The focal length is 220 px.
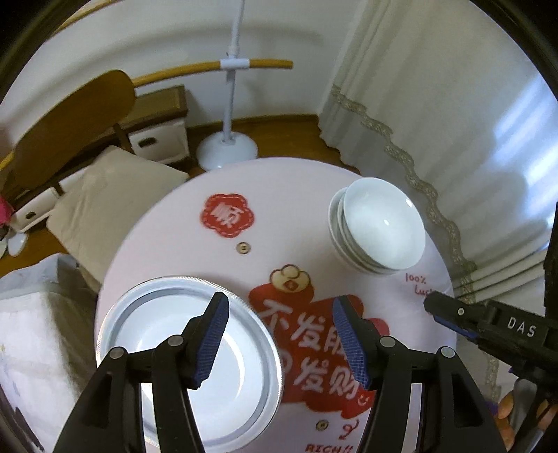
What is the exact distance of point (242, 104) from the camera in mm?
1426

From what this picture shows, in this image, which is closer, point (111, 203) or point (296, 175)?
point (296, 175)

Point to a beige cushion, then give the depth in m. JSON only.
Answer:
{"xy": [105, 206], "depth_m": 0.553}

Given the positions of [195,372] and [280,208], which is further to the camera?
[280,208]

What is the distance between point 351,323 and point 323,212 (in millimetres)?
295

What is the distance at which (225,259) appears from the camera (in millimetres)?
304

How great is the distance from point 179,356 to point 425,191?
130.6cm

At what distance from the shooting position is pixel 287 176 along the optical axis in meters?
0.39

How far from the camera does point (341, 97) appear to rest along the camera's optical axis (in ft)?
4.14

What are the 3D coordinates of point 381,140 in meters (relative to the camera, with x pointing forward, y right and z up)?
(1.176, 0.640, 0.648)

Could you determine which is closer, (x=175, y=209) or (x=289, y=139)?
(x=175, y=209)

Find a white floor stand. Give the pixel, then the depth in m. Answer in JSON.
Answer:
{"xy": [227, 150], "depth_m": 1.396}

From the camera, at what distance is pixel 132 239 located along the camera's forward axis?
0.28 metres

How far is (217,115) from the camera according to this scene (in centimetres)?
142.0

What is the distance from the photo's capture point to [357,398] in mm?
242

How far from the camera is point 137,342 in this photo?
215 mm

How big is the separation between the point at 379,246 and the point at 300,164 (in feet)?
0.70

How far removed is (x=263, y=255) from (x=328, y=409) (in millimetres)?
244

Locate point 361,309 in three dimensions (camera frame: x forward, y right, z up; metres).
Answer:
(0.297, 0.118, -0.097)

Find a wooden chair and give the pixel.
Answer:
(70, 129)

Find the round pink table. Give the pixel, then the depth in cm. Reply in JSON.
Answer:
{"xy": [195, 223], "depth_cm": 31.9}
